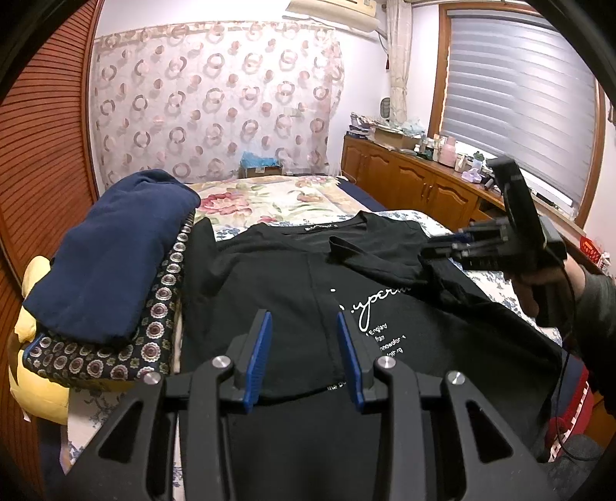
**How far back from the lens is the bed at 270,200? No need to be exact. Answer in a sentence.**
In camera coordinates, the bed at 270,200 has a depth of 119 cm.

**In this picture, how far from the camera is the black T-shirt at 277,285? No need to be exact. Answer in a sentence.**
The z-distance from the camera to the black T-shirt at 277,285 is 27 cm.

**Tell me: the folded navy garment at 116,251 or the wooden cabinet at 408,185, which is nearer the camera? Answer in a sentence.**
Between the folded navy garment at 116,251 and the wooden cabinet at 408,185, the one that comes first in depth is the folded navy garment.

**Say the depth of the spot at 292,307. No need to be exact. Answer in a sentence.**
The distance between the lens and the spot at 292,307 is 25 cm.

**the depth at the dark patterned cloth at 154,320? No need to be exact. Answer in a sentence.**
Judging by eye, the dark patterned cloth at 154,320 is 15 cm from the camera.

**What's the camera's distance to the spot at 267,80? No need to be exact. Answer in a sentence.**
The distance between the lens and the spot at 267,80 is 157 cm.

